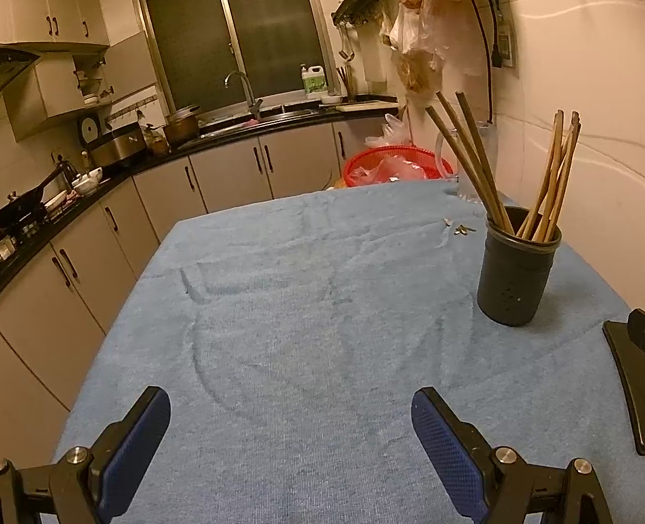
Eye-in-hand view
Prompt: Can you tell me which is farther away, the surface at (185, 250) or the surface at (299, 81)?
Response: the surface at (299, 81)

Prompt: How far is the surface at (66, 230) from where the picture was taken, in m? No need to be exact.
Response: 0.89 m

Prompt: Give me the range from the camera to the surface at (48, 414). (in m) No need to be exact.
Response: 0.61 m

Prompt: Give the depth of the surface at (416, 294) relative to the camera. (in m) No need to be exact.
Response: 0.34 m

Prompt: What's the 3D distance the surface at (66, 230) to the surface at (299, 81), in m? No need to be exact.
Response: 1.66 m

